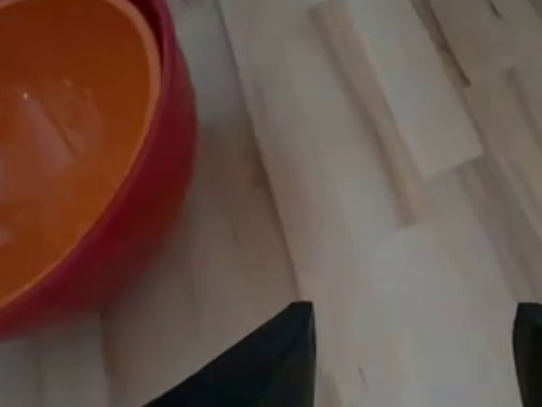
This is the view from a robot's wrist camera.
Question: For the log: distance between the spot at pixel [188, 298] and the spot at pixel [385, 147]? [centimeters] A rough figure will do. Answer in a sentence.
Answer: In the real scene, the spot at pixel [188, 298] and the spot at pixel [385, 147] are separated by 16 cm, point to point.

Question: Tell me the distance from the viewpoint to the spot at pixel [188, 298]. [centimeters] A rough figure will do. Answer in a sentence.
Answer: Relative to the camera, the spot at pixel [188, 298] sits at a depth of 37 cm.

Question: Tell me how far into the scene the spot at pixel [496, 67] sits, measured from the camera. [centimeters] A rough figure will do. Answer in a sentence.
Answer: The spot at pixel [496, 67] lies at roughly 35 cm from the camera.

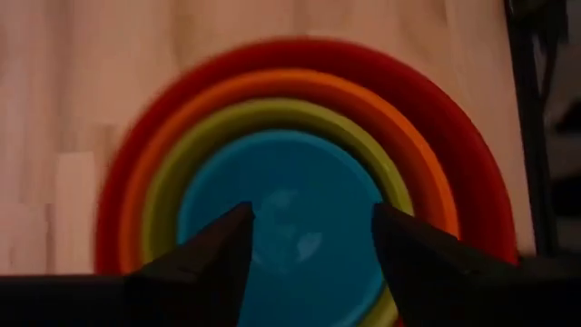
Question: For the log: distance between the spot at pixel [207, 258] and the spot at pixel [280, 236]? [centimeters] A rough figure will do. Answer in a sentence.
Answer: In the real scene, the spot at pixel [207, 258] and the spot at pixel [280, 236] are separated by 18 cm, point to point.

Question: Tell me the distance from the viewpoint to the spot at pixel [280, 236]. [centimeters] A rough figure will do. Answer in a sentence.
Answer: Relative to the camera, the spot at pixel [280, 236] sits at a depth of 24 cm.

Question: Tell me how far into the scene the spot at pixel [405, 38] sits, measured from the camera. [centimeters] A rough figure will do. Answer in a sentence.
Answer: The spot at pixel [405, 38] lies at roughly 29 cm from the camera.

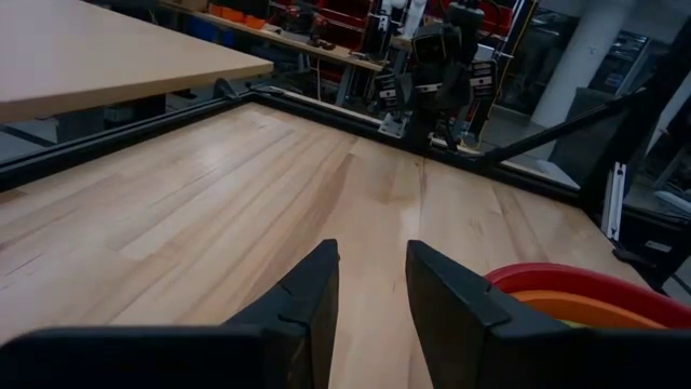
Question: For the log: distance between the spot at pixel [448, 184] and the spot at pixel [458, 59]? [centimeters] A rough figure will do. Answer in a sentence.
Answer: In the real scene, the spot at pixel [448, 184] and the spot at pixel [458, 59] are separated by 21 cm, point to point.

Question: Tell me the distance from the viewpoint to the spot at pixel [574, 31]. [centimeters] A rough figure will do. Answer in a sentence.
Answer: Relative to the camera, the spot at pixel [574, 31] sits at a depth of 445 cm.

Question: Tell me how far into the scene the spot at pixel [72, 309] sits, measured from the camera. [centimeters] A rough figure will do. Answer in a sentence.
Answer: The spot at pixel [72, 309] lies at roughly 24 cm from the camera.

